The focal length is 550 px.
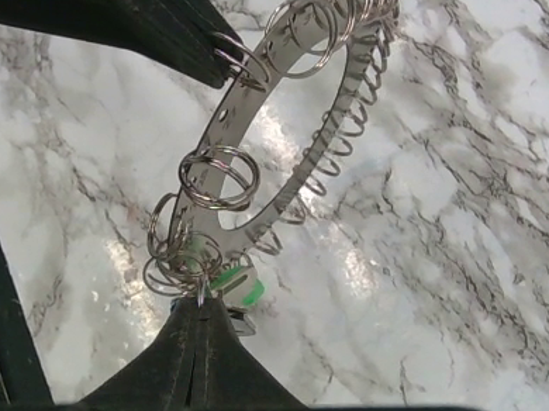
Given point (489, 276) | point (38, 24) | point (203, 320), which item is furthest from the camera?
point (489, 276)

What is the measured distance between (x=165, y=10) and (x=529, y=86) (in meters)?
0.276

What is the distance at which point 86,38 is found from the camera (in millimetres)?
158

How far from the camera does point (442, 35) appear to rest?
0.361 metres

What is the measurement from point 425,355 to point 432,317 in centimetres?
2.1

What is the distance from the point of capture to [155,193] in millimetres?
353

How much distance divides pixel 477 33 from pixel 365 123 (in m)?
0.091

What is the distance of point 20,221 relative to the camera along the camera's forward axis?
0.358 m

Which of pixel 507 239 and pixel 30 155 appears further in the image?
pixel 30 155

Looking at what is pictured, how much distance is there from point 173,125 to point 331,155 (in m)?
0.105

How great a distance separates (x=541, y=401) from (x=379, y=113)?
18.4 cm

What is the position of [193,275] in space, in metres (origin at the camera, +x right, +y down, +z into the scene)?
(-0.032, 0.028, 0.215)

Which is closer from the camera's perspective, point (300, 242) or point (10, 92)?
point (300, 242)

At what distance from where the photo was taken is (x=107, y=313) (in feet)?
1.092

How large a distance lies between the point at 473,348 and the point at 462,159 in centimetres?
10.9

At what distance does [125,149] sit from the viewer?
0.364 metres

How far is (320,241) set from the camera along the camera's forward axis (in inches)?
13.03

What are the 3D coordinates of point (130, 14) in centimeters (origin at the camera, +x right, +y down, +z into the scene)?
(-3.5, -4.6, 13.2)

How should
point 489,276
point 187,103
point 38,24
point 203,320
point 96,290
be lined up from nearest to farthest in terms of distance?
point 203,320 < point 38,24 < point 489,276 < point 96,290 < point 187,103

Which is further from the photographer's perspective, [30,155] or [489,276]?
[30,155]

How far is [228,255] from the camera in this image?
8.88 inches

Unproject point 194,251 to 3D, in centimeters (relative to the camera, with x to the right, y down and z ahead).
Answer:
(-3.1, 1.8, 21.1)

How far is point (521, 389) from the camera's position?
11.63 inches
